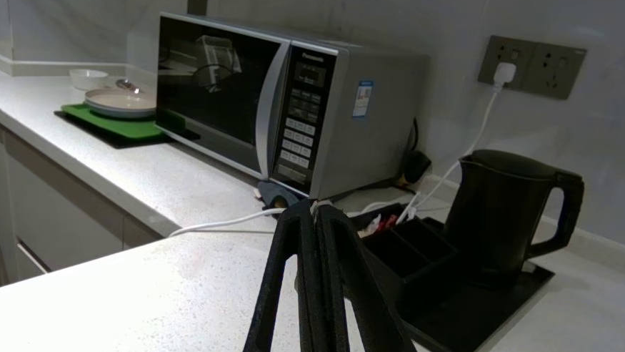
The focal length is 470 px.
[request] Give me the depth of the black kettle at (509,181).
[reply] Around 0.660 metres
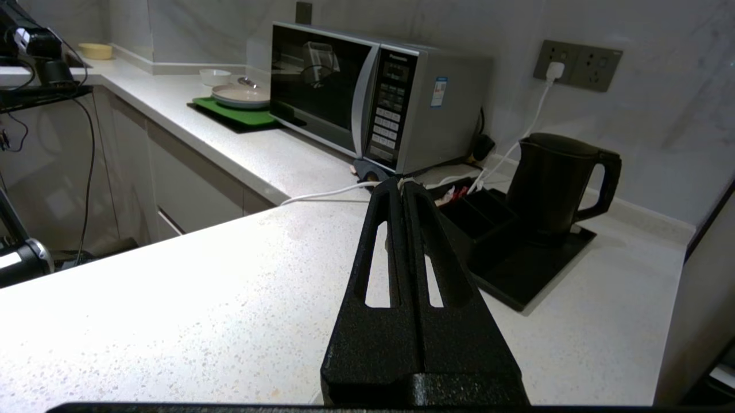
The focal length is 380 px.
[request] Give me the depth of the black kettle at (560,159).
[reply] Around 0.647 metres
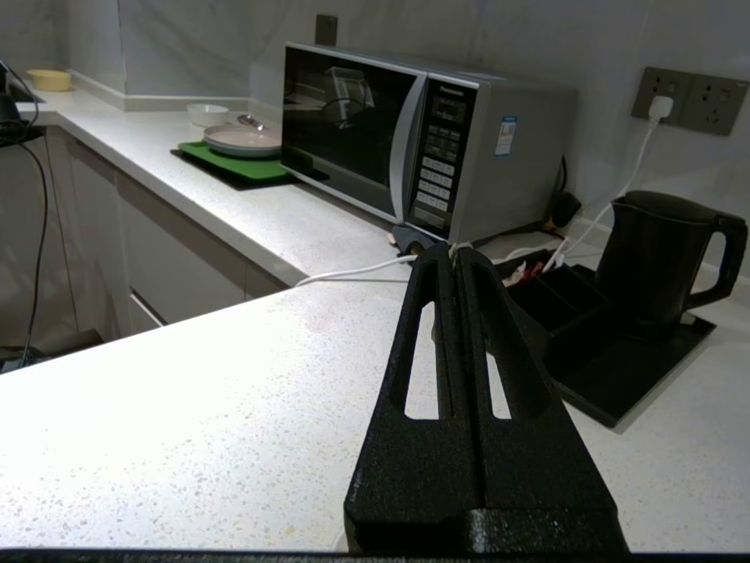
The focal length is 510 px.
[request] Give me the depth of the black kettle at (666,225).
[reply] Around 0.662 metres
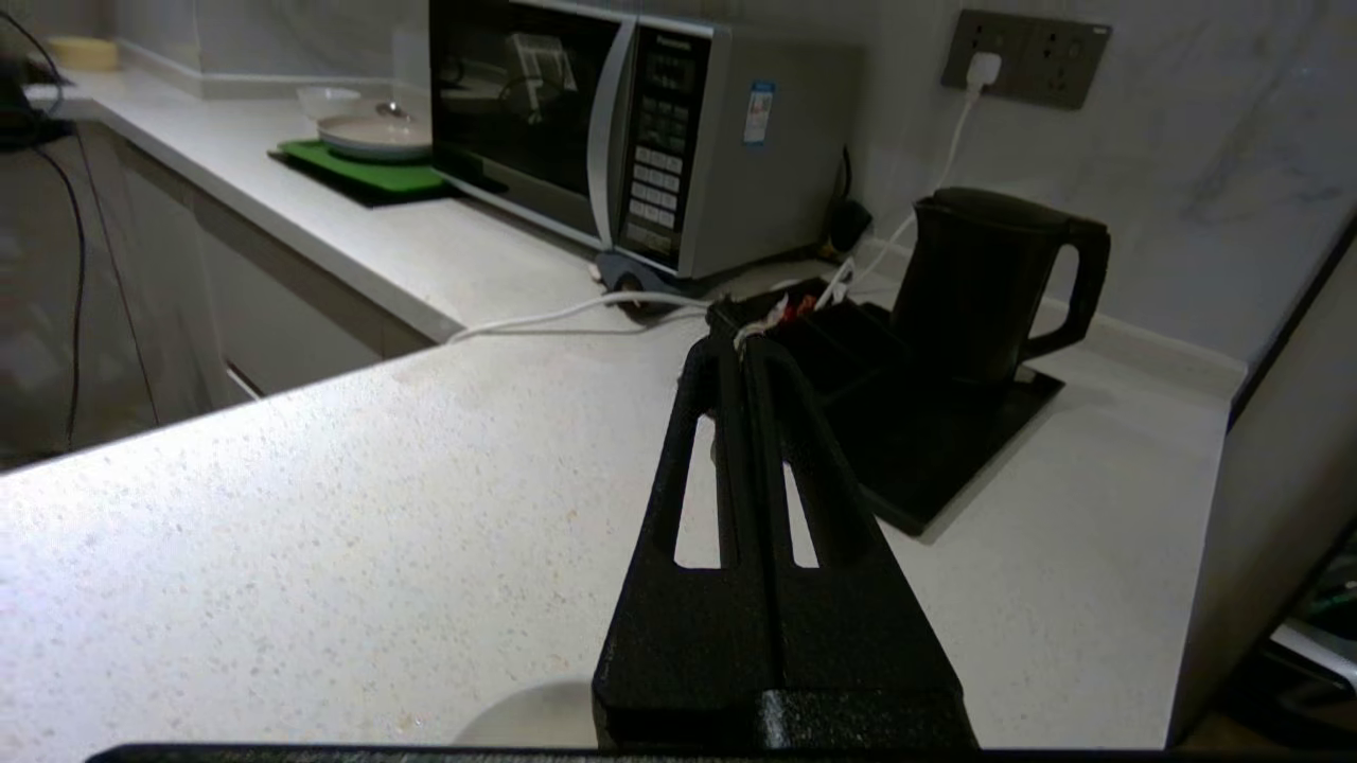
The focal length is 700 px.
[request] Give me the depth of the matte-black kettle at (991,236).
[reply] Around 0.607 metres
